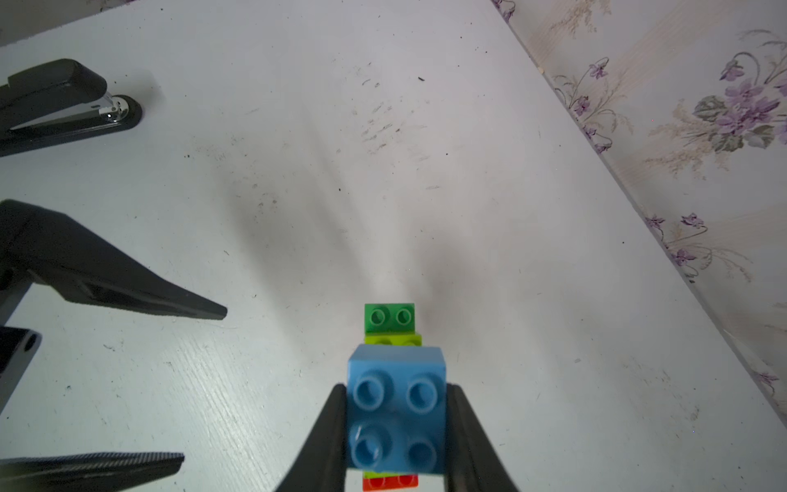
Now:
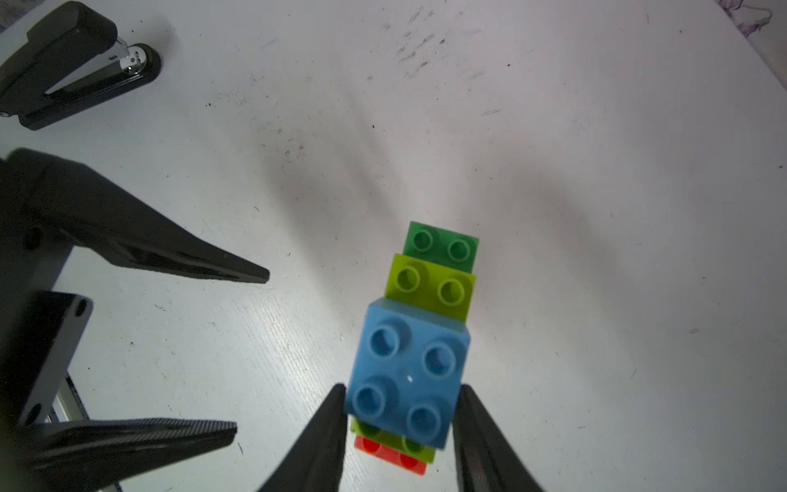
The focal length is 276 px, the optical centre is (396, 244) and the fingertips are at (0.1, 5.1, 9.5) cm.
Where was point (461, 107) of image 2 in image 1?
[411, 181]
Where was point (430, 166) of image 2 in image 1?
[386, 225]
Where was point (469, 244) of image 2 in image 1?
[410, 310]
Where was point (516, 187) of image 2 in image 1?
[452, 247]
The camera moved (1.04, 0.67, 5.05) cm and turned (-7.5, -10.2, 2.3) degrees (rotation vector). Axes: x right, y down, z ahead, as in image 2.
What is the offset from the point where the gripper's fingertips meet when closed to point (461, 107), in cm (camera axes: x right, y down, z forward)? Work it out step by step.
Match in image 1: (411, 181)
Lens distortion: small, but non-square pixels can throw off triangulation
Depth by eye ≈ 26.5 cm
Right of the camera ≈ 6.2 cm
Down from the camera ≈ -12.2 cm
From the fingertips = (right, down, depth) - fingertips = (6.2, -12.2, 26.5) - (0.1, 5.1, 9.5) = (6.1, -17.3, 17.0) cm
Would closing now pinch that exact spot? no
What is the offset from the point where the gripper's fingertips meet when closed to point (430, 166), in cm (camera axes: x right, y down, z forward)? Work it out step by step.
Match in image 1: (386, 225)
Lens distortion: small, but non-square pixels can throw off triangulation
Depth by eye ≈ 26.3 cm
Right of the camera ≈ 3.2 cm
Down from the camera ≈ -6.9 cm
From the fingertips = (right, down, depth) - fingertips = (3.2, -6.9, 26.3) - (0.1, 5.1, 9.5) = (3.1, -12.0, 16.8) cm
Would closing now pinch that exact spot? no
